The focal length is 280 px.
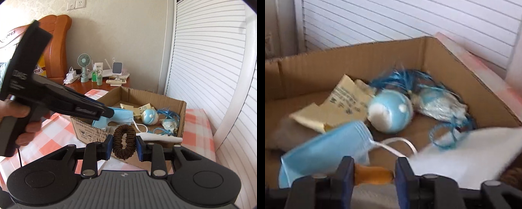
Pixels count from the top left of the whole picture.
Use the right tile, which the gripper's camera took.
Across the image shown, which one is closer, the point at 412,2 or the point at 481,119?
the point at 481,119

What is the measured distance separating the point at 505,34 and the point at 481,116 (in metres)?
0.231

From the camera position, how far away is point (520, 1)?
0.420 metres

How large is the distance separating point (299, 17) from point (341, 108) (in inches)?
27.93

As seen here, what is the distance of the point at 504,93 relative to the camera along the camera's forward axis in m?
0.420

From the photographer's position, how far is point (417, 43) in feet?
1.280

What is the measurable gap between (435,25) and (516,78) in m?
0.209

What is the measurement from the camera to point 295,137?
0.278 meters

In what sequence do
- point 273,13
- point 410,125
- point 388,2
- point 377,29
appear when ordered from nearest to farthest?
point 410,125 < point 388,2 < point 377,29 < point 273,13

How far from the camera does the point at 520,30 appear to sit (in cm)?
40.6

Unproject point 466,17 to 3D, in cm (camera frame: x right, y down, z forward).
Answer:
(14.0, -16.4, 51.0)

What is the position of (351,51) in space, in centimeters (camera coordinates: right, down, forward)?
(-5.3, -6.8, 35.7)

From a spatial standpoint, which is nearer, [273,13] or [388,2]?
[388,2]

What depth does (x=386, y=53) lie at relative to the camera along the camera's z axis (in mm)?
379

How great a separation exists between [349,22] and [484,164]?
646 millimetres

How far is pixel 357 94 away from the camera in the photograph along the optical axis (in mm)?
365

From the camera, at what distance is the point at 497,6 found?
45.6cm
